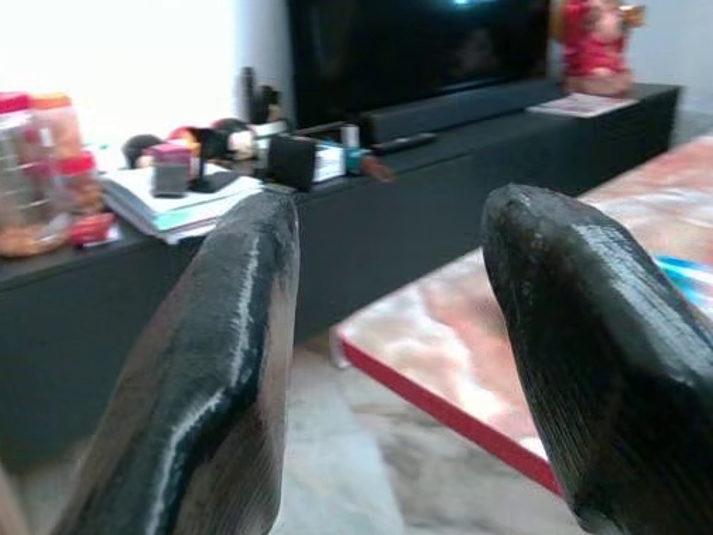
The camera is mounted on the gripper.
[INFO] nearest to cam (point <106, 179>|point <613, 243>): Point <613, 243>.
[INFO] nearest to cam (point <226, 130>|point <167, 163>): Point <167, 163>.
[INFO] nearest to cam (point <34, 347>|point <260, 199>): Point <260, 199>.
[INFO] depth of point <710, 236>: 49 centimetres.
